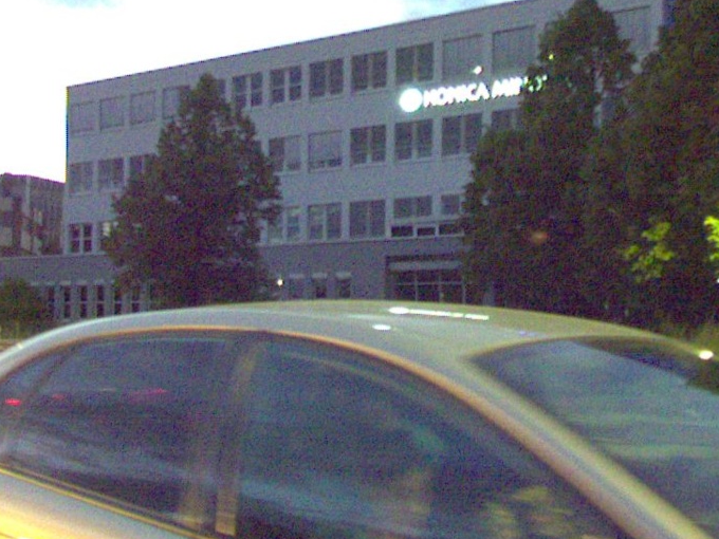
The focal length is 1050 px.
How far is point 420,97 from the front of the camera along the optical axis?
170 feet

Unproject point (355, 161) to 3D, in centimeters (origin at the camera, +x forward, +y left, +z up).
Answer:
(5494, 26, 543)

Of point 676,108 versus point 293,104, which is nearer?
point 676,108

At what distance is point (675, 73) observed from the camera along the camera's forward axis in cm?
3024

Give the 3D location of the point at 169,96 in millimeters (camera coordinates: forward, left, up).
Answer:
(60816, 11031, 9751)

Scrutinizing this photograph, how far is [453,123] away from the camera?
51085 millimetres

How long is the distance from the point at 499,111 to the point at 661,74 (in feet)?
63.0

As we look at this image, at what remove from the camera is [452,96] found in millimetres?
50899

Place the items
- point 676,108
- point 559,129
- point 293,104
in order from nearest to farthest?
point 676,108
point 559,129
point 293,104

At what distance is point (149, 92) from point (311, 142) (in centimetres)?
1219

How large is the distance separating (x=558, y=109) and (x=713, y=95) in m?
6.43

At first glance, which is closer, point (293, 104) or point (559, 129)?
point (559, 129)

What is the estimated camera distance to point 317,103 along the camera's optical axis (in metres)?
55.3

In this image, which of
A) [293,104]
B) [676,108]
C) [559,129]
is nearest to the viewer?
[676,108]

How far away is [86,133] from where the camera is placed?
64328 millimetres

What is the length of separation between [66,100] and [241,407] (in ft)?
214

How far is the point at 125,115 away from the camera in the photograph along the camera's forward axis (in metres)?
62.6

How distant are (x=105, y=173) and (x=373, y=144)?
62.4 ft

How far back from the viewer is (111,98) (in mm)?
63239

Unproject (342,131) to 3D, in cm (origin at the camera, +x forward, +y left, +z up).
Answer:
(5418, 95, 683)

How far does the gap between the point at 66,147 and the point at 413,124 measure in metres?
24.7

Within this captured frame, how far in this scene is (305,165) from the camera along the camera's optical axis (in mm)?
55327
